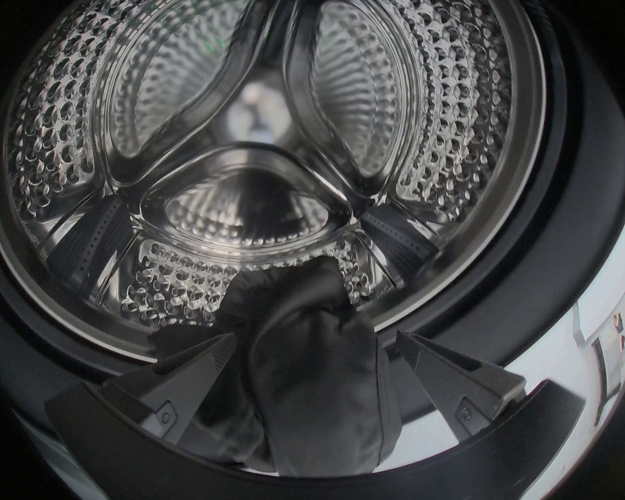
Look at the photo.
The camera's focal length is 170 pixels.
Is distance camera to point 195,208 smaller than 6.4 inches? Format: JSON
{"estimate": false}

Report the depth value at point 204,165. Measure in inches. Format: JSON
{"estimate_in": 7.8}

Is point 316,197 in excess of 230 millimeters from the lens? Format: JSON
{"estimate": true}

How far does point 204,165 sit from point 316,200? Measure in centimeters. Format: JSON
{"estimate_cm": 18.7}

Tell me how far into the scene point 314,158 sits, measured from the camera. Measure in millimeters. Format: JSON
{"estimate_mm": 233}

